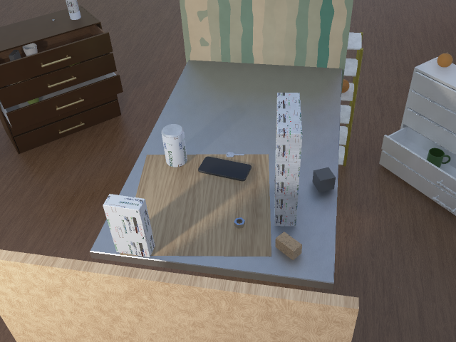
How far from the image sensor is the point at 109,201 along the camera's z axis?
45.44 inches

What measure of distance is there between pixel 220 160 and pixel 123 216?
1.435 ft

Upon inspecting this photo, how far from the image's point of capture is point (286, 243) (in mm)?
1213

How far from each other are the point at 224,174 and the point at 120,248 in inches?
15.24

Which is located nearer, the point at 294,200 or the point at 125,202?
the point at 125,202

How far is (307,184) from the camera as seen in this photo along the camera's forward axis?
1.421 metres

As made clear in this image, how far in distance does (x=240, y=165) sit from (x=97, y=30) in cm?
170.5

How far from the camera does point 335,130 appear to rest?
161.2cm

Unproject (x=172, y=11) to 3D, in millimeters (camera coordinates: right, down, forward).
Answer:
(-493, -1422, 4375)

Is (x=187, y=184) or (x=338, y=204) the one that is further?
(x=338, y=204)

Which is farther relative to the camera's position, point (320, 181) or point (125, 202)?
point (320, 181)

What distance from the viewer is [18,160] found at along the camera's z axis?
9.365 feet

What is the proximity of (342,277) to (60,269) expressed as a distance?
158.5 centimetres

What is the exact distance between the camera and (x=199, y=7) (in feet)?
6.107

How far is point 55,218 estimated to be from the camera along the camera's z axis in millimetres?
2486

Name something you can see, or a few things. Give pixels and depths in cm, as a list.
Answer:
- phone (224, 168): 147.8 cm
- block (323, 179): 136.6 cm

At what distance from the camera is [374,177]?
2.618 metres

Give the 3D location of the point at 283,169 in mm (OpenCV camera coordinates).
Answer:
(132, -3, 1174)
